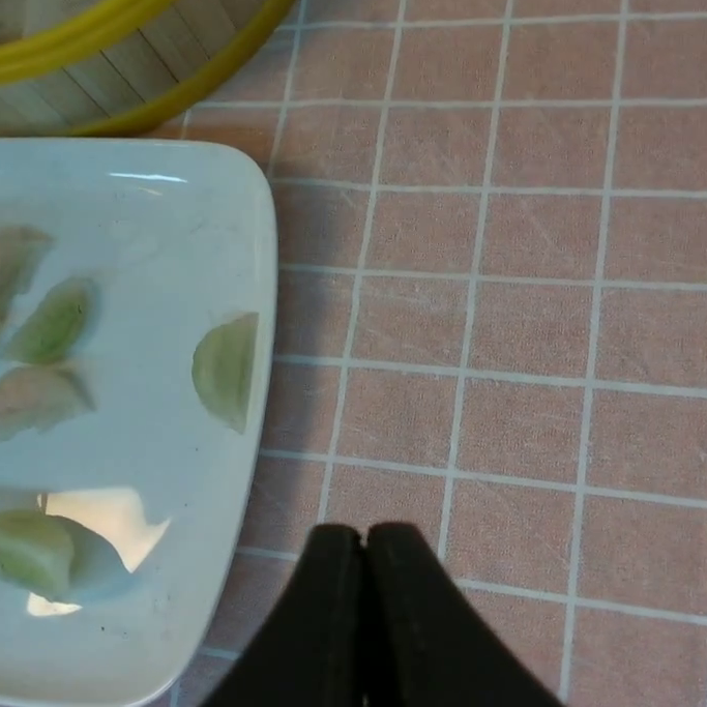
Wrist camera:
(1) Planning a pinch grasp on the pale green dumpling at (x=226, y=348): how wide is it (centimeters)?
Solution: 2.3 cm
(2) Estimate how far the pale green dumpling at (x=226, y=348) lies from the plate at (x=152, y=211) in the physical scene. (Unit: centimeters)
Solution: 8.2 cm
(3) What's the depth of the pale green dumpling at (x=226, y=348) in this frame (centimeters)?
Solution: 38.0 cm
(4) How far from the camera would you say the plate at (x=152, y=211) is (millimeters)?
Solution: 420 mm
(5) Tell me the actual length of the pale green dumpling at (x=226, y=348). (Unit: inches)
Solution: 1.6 in
